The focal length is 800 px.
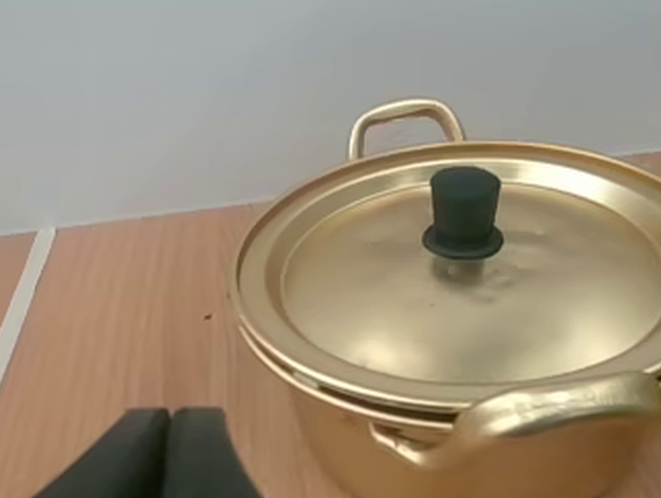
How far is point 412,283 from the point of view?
27.6 centimetres

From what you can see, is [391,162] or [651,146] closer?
[391,162]

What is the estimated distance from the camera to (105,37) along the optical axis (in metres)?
0.43

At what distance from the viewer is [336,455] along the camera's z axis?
0.27m

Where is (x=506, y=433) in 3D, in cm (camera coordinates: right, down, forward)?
(4.4, 4.6, 20.3)

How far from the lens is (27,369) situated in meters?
0.37

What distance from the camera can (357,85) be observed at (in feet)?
1.52

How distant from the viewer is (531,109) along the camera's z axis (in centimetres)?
47.9

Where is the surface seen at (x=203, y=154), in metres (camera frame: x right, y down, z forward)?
(-0.076, -0.056, 0.474)

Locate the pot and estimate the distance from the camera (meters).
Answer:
[502,472], 0.237 meters

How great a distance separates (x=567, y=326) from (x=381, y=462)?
0.07 metres

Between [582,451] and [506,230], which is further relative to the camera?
[506,230]

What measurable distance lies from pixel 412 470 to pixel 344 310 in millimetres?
57

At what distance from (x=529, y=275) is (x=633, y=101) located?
0.25 metres

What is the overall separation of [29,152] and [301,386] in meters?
0.29

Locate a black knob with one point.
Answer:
(465, 212)

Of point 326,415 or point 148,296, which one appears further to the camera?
point 148,296

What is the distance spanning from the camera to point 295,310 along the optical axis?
278mm

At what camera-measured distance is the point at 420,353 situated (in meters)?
0.25
